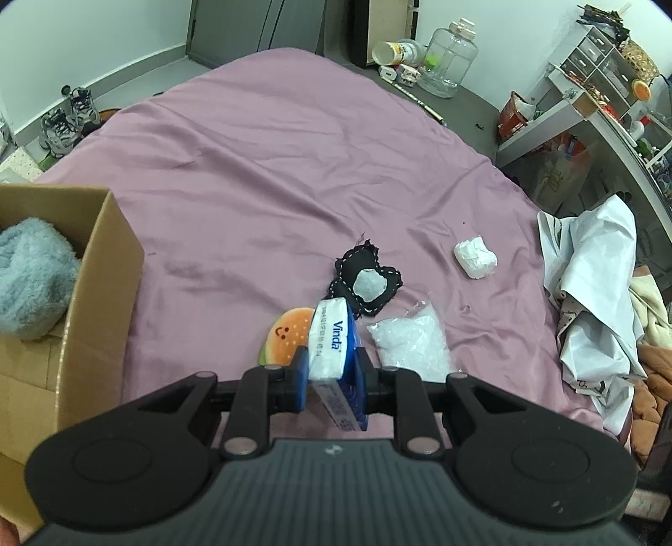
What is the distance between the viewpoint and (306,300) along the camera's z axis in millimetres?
249

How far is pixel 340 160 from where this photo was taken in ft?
1.125

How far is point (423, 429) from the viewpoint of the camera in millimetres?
65

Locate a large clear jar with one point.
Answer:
(449, 59)

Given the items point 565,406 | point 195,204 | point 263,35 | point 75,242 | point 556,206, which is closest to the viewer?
point 75,242

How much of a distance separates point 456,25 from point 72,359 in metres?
0.845

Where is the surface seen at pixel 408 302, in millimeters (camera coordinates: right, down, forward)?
(68, 20, 277)

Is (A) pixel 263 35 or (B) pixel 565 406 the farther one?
(A) pixel 263 35

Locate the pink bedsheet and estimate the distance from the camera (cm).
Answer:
(252, 189), 28.4 cm

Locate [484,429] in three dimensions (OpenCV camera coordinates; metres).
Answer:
(0.036, 0.035, 0.061)

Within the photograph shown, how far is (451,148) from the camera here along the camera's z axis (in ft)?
1.427

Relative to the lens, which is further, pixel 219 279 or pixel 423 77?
pixel 423 77

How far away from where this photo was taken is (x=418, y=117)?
0.443 m

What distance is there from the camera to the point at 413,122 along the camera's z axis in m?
0.435

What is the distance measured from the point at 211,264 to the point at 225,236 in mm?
29

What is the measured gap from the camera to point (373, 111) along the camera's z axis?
413mm

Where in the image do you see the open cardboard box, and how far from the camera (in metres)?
[97,294], 0.135 metres

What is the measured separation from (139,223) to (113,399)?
6.12 inches

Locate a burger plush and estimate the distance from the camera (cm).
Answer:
[288,336], 20.9 cm

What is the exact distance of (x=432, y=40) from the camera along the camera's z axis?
567 mm

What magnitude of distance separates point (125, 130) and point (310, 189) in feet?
0.745
